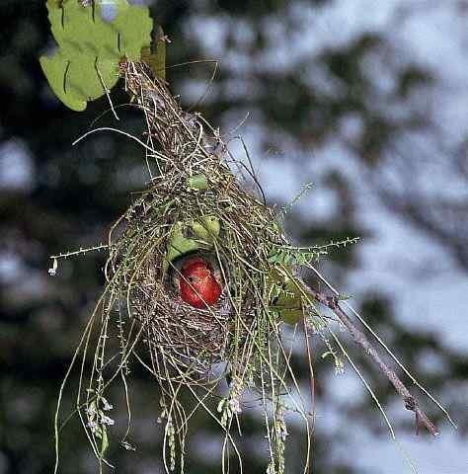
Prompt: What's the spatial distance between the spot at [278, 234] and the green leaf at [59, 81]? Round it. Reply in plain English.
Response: ~17 cm

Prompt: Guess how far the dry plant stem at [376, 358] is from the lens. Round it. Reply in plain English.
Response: 68 cm, roughly.

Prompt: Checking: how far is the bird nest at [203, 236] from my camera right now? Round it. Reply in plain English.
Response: 75 cm, roughly.

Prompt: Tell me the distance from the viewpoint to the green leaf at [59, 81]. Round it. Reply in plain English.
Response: 70 cm, roughly.

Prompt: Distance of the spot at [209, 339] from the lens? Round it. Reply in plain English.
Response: 78 cm.

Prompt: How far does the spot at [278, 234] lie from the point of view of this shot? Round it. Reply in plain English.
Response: Somewhere near 73 cm.

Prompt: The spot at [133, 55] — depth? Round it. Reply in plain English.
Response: About 68 cm.

